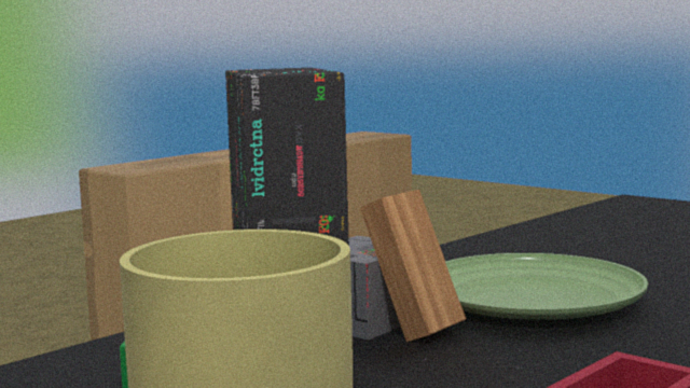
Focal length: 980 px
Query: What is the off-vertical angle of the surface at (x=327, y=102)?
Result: Around 0°
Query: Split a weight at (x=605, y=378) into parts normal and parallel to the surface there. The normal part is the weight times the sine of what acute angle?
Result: Around 0°
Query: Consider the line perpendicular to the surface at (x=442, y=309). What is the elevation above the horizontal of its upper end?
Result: Around 24°
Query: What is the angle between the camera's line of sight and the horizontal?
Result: Around 9°
